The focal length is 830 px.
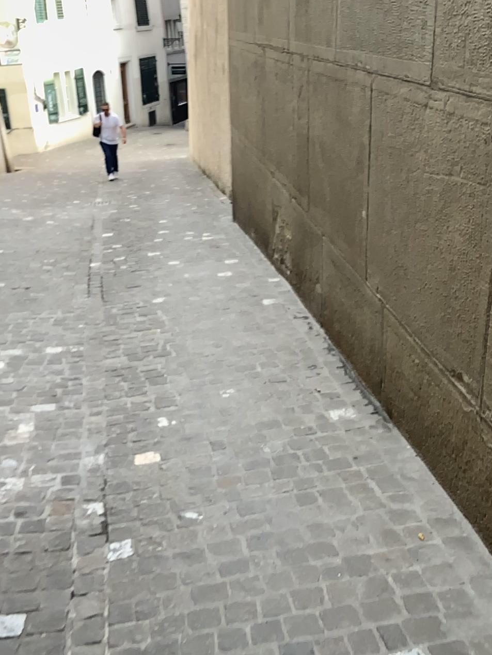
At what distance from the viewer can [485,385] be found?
94.1 inches

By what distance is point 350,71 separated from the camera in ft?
12.0

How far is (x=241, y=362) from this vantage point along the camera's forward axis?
4303 millimetres

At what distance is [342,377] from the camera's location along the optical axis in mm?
3984

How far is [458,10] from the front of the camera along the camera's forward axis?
2.40 m

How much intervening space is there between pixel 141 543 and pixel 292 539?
0.49 metres

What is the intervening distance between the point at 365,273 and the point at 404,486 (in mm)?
1068

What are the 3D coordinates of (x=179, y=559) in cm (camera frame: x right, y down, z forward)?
(-21, 72, 259)

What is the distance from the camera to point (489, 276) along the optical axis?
2.31 m

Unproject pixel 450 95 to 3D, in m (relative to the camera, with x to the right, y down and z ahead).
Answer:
(0.62, -0.71, 2.51)

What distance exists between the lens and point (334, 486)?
9.67 feet

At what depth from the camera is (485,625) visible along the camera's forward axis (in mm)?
2152

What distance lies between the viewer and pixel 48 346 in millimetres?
4700

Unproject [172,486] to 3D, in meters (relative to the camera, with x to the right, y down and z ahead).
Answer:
(-0.27, 0.59, 3.07)

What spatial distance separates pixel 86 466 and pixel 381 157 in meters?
1.69
